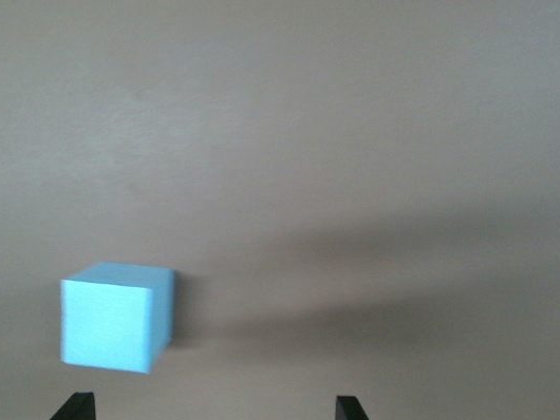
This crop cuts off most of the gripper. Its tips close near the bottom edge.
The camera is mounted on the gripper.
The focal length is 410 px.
planar gripper move to the blue block:
66 mm left / 19 mm up
end effector approach offset of the blue block:
88 mm
